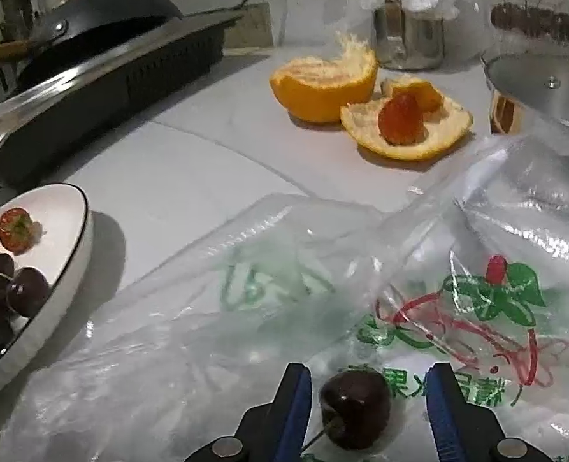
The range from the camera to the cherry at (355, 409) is 5 inches.
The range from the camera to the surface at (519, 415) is 5 inches.
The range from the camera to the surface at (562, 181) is 4 inches.
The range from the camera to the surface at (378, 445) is 5 inches.
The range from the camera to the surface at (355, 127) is 10 inches.
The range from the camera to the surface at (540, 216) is 4 inches.
